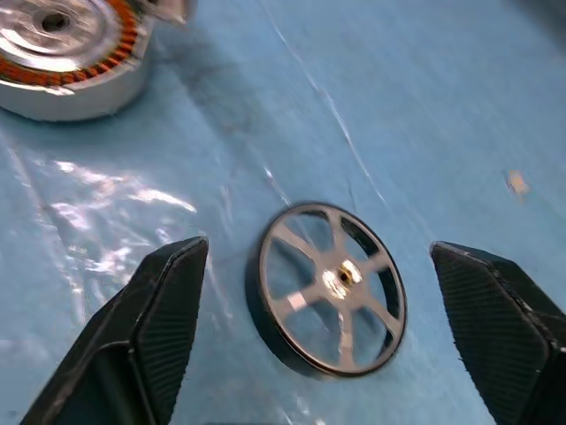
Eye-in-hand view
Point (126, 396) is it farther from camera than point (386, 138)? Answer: No
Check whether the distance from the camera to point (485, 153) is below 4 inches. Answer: No
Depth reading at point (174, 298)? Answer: 3.0 inches
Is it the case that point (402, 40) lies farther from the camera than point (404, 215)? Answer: Yes
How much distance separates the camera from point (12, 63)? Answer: 6.0 inches
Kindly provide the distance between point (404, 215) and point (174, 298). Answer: 6.7 inches
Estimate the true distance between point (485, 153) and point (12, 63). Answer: 11.4 inches
